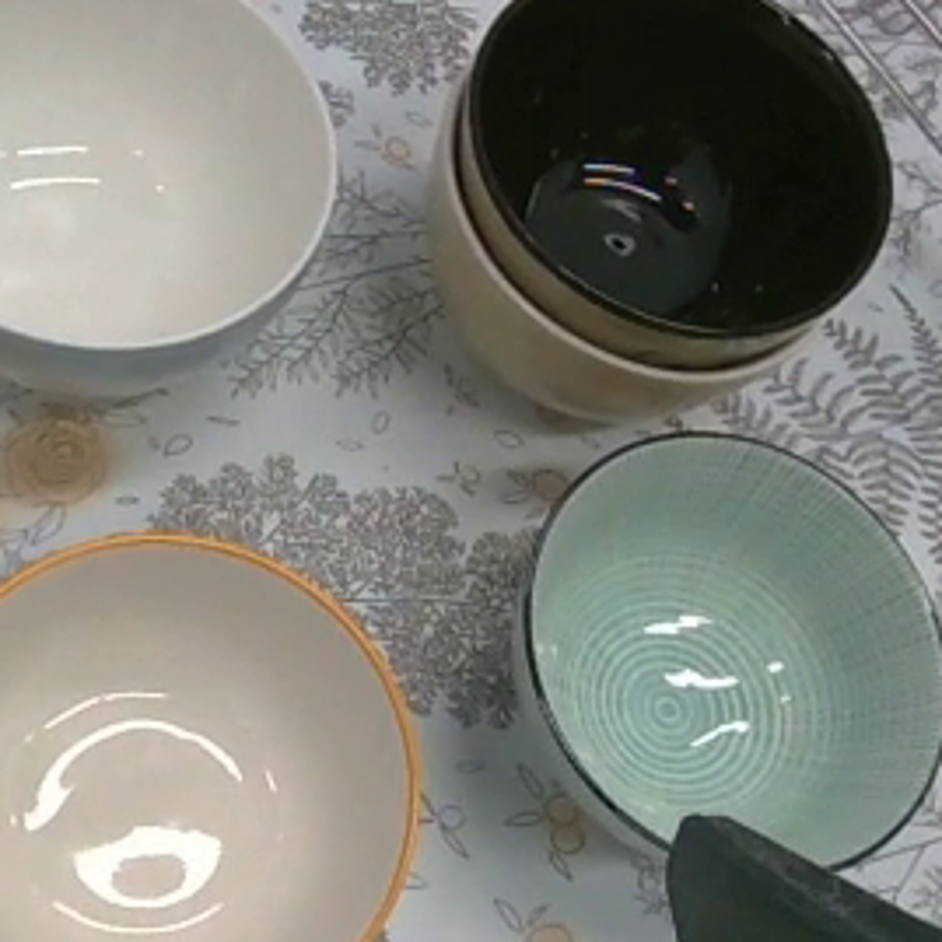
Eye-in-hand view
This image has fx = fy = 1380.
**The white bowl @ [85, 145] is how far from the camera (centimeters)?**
about 36.4 cm

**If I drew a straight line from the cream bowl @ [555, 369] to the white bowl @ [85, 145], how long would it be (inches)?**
about 5.4 in

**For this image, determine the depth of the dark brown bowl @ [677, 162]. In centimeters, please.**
about 38.3 cm

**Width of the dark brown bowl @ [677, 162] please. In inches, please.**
about 4.3 in

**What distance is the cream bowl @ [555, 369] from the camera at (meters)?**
about 0.349 m

